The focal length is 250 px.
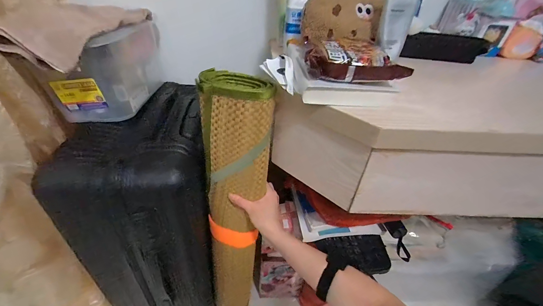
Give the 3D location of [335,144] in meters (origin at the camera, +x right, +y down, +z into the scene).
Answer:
(0.103, -0.014, 0.397)

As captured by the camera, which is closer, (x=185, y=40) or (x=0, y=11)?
(x=0, y=11)

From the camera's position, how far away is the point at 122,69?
49.4cm

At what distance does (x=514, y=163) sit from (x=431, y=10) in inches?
21.06

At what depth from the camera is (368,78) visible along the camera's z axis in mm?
353

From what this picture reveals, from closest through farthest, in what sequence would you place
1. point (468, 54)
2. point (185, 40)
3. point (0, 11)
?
1. point (0, 11)
2. point (468, 54)
3. point (185, 40)

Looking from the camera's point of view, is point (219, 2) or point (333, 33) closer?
point (333, 33)

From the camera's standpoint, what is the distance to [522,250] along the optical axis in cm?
65.9

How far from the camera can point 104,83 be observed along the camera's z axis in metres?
0.487

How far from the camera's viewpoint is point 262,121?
1.400 feet

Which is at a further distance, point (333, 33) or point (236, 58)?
point (236, 58)

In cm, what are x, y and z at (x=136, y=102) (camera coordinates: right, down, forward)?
(-29.9, -11.0, 54.2)

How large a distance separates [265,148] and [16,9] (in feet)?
1.703

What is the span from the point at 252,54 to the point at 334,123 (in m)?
0.453

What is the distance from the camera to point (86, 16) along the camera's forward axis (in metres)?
0.469

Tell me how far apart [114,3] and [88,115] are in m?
0.392

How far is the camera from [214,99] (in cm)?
40.6

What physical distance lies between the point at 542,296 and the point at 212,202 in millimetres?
908

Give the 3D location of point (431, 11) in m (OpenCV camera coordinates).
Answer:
(0.452, -0.400, 0.692)

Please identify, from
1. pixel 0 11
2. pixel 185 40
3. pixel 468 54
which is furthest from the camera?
pixel 185 40

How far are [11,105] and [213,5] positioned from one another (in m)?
0.540

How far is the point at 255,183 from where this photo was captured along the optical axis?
0.515 meters

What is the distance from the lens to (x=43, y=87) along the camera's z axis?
0.462 m
